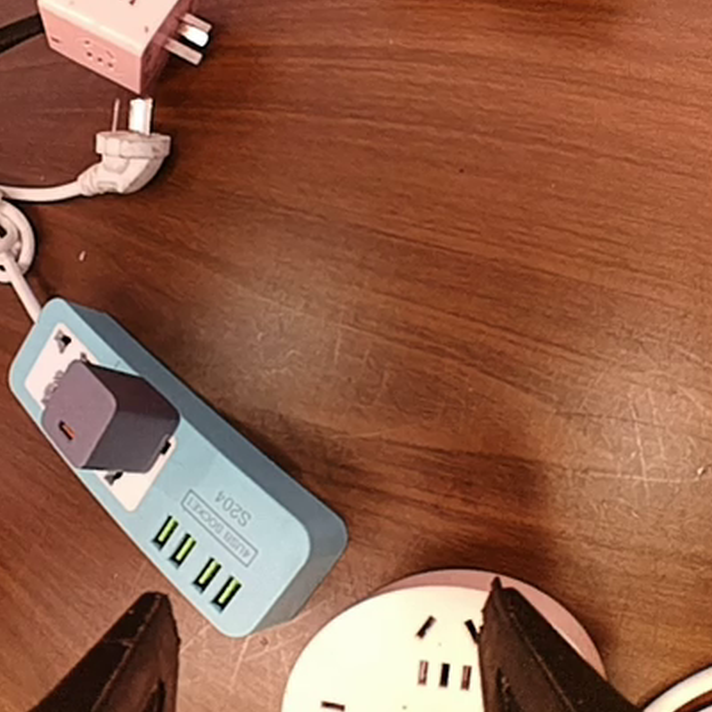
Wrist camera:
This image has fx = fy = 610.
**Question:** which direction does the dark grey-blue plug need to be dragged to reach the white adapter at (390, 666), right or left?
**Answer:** Right.

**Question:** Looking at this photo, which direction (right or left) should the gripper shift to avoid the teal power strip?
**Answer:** Right.

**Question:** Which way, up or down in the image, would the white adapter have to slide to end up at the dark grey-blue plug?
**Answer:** Up.

